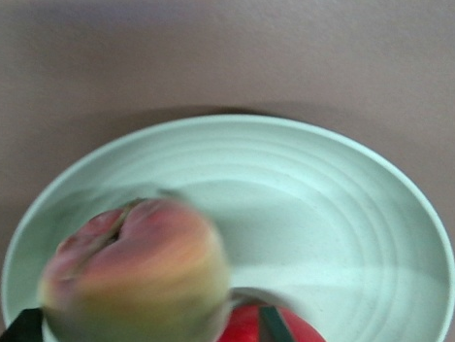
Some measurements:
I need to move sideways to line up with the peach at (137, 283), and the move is 0.3 centimetres to the left.
